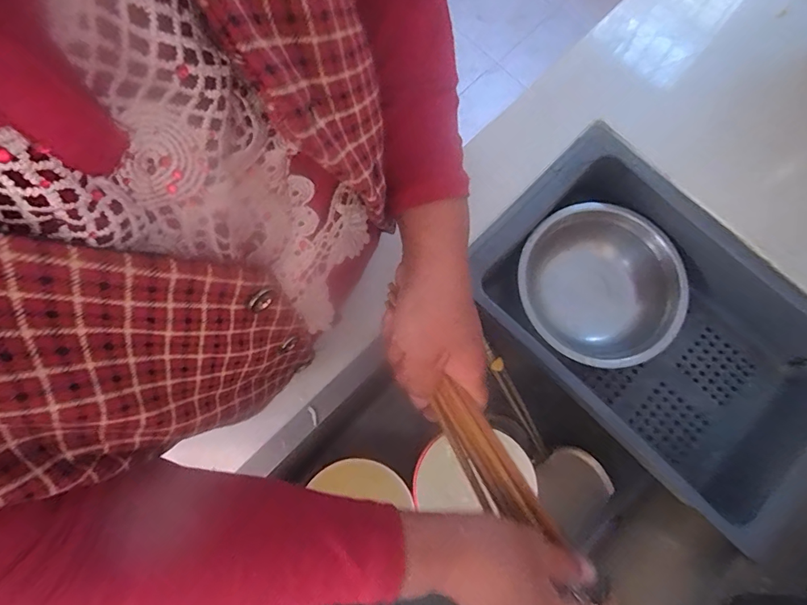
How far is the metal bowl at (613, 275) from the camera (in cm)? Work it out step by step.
Edge pixels: (517, 284), (688, 284)
True size ≈ 20.3 cm
Size in pixels = 688 − 517 = 171 px
Focal length ≈ 450 px
Depth = focal length × true size / size in pixels = 450 × 20.3 / 171 = 53.4 cm
